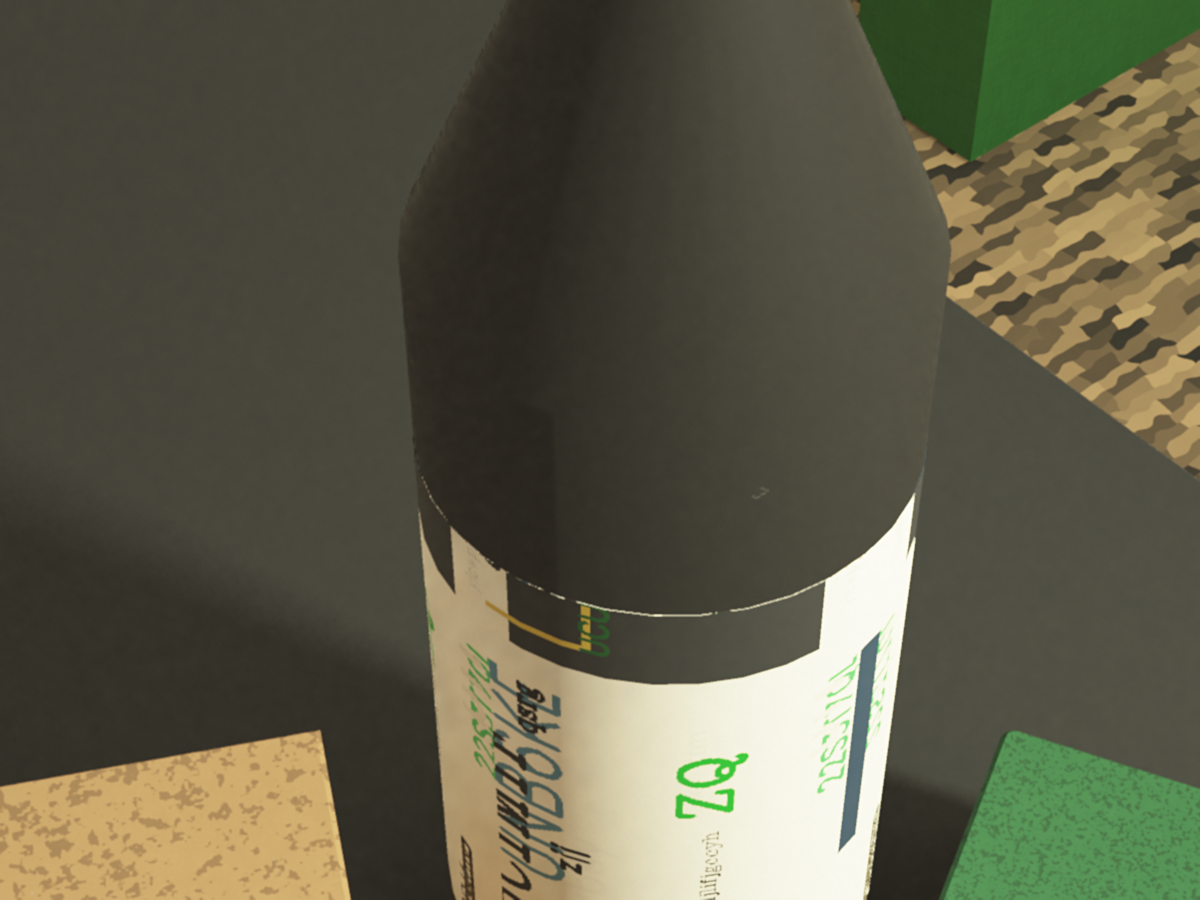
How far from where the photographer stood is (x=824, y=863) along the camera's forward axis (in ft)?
1.307

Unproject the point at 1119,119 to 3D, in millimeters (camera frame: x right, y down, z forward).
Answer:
(383, -243, 1811)

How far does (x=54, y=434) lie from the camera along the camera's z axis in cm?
57.3

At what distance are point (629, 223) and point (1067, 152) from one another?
153.2cm

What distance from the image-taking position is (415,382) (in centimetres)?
34.2

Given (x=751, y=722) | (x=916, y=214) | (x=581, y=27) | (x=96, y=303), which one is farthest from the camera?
(x=96, y=303)

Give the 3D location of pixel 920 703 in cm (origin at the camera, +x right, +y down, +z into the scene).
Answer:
(6.7, 5.3, 51.7)

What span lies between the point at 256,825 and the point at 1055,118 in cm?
151.9

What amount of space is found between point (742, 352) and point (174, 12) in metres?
0.417

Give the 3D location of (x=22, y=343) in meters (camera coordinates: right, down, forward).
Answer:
(-0.140, -0.026, 0.594)

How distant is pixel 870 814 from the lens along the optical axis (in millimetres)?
408

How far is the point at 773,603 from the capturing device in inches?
13.39

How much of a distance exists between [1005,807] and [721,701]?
0.123 metres

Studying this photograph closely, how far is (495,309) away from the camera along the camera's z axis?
31.5 cm

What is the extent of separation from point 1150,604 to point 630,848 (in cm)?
19.6

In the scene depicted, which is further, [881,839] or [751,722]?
[881,839]

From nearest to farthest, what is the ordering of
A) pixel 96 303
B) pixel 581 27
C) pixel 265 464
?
pixel 581 27, pixel 265 464, pixel 96 303

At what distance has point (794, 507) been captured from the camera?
32.7 centimetres

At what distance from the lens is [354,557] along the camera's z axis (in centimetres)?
54.6

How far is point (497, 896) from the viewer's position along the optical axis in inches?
16.09

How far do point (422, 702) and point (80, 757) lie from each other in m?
0.071

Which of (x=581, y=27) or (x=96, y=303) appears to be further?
(x=96, y=303)
